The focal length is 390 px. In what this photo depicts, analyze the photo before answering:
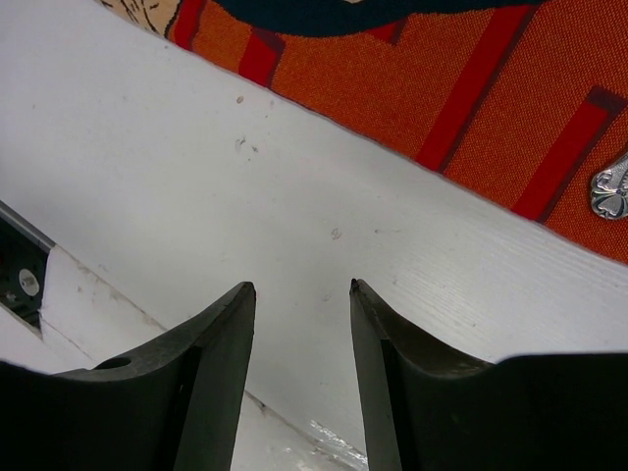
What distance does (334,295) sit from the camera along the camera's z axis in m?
0.258

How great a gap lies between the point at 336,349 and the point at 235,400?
0.554 ft

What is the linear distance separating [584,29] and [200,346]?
197 mm

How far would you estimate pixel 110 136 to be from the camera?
0.309m

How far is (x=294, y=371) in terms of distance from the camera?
288 millimetres

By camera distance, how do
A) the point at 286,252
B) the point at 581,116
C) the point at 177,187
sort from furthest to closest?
1. the point at 177,187
2. the point at 286,252
3. the point at 581,116

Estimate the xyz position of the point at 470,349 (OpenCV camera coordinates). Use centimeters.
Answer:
(9.1, 6.6, 22.7)

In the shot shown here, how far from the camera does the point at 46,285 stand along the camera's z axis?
0.395m

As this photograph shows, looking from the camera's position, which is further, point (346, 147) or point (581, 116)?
point (346, 147)

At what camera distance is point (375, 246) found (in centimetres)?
23.8

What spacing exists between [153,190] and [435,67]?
223mm

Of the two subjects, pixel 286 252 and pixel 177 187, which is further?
pixel 177 187

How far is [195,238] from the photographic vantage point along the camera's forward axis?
0.297 m

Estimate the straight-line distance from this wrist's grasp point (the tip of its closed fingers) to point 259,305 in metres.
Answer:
0.145

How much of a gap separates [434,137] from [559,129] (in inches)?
2.22

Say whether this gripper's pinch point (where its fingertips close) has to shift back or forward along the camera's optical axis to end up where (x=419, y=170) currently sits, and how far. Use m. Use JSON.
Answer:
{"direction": "forward", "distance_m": 0.066}

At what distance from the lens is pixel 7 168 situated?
377 mm

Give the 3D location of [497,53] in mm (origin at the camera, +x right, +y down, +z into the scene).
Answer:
(85, -87, 180)

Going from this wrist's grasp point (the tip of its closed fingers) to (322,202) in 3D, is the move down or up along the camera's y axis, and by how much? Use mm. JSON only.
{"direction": "up", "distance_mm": 42}

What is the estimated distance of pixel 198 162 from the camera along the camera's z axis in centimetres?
27.8

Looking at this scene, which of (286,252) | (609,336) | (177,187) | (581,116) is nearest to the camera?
(581,116)

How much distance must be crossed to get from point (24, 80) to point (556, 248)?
1.406ft

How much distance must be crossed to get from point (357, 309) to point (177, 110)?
229 millimetres

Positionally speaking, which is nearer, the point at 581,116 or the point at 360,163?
the point at 581,116

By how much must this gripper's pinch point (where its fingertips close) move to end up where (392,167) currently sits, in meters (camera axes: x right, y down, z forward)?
(0.049, -0.060, 0.072)

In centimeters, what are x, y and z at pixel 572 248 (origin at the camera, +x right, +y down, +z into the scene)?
(12.9, 0.5, 19.2)

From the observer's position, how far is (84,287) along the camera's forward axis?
1.215 feet
